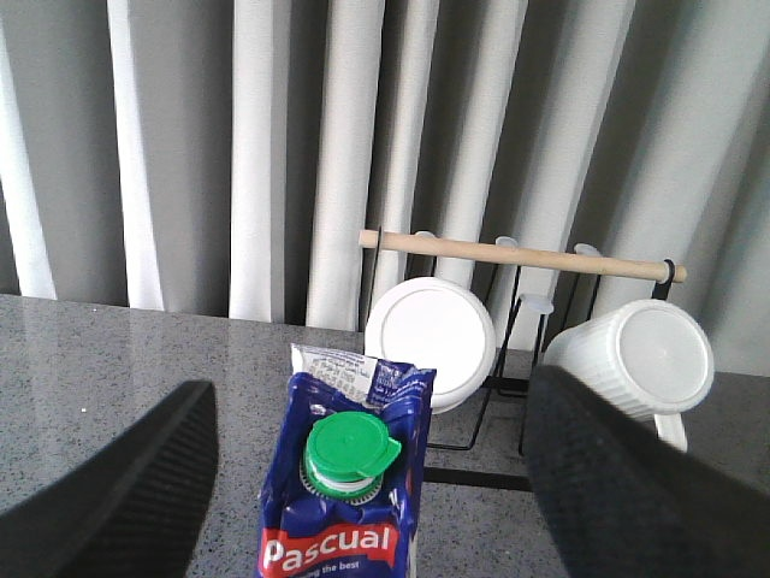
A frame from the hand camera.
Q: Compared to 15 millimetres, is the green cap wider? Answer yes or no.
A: yes
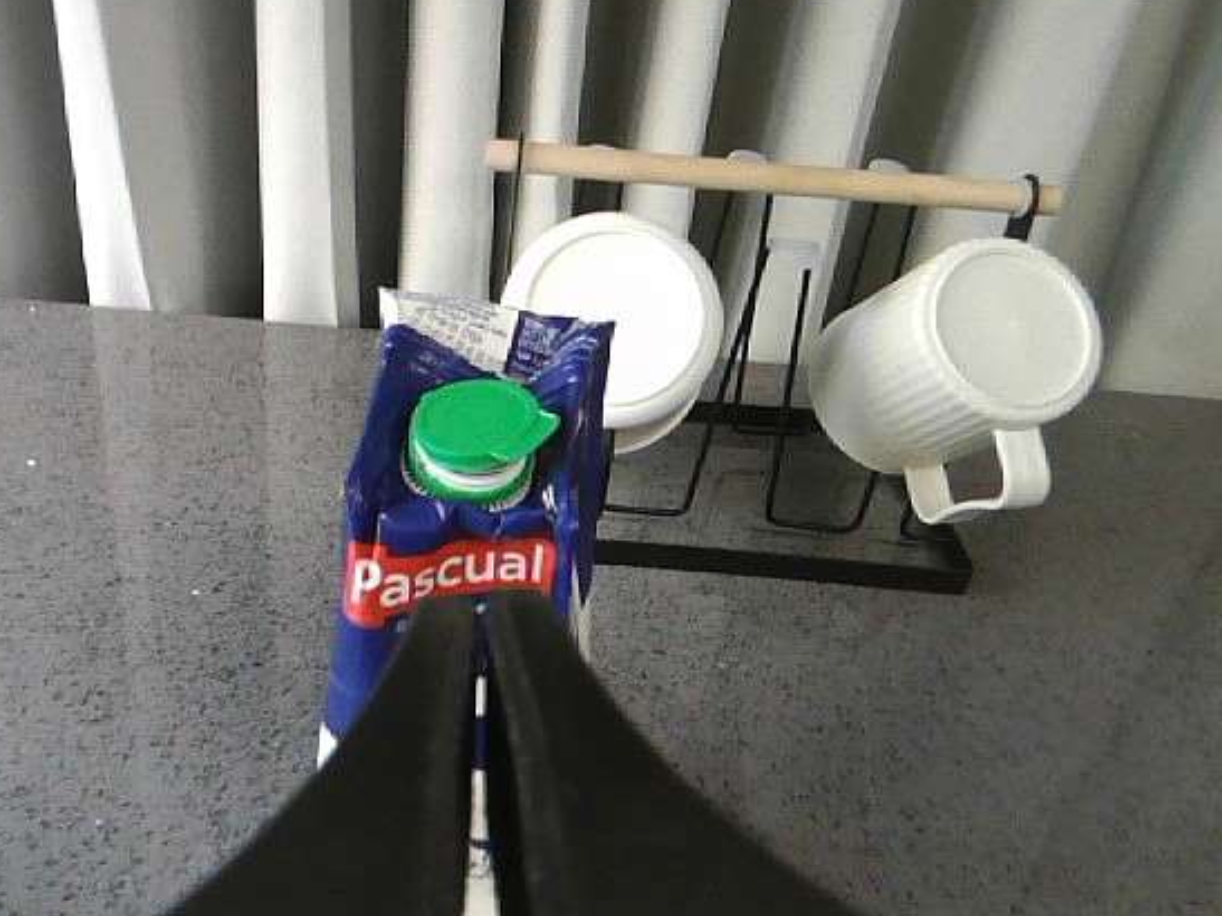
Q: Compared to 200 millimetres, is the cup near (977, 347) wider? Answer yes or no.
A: no
